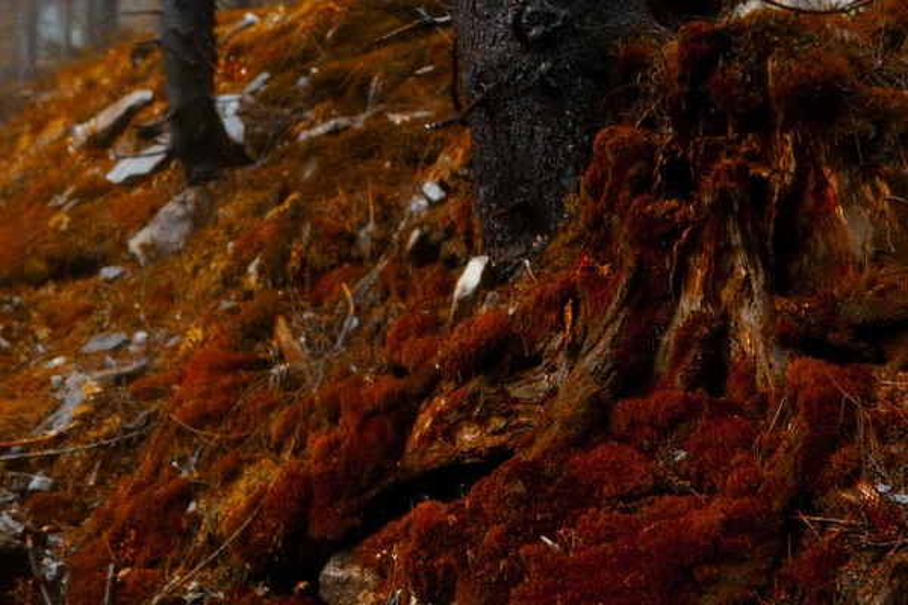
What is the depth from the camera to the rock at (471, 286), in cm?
405.5
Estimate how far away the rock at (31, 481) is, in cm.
470.3
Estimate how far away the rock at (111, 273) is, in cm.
674.2
